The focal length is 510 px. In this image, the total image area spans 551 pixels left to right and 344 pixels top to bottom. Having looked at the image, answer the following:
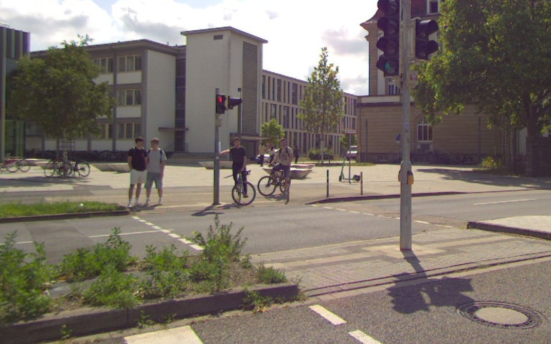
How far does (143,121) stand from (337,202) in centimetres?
4008

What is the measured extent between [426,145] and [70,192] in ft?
128

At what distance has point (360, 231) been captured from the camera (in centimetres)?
885

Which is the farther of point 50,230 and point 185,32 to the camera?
point 185,32

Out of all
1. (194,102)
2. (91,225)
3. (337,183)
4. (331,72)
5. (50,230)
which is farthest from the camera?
(194,102)

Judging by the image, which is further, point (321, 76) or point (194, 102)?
point (194, 102)

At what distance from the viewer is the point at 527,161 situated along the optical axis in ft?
92.4

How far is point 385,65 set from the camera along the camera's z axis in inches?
275

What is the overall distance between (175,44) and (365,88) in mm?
20483

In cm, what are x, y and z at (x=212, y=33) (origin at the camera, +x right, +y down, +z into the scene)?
(-609, -1335, 5137)

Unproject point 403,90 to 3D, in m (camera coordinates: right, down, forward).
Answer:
(1.82, -1.11, 6.96)

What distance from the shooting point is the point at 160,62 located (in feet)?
174

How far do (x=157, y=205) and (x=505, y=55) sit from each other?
2473 cm

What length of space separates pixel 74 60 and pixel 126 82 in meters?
30.4

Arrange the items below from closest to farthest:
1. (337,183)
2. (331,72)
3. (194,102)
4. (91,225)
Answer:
(91,225)
(337,183)
(331,72)
(194,102)

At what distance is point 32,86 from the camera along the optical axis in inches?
880

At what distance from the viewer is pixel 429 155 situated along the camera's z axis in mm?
47456

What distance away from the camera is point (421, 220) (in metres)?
9.99

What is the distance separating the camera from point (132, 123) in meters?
55.5

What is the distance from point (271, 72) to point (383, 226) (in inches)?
2769

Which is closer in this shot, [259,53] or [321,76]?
[321,76]

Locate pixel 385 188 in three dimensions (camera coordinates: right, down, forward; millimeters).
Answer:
(4058, 576, 18309)

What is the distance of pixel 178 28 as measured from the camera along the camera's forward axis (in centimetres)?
5301
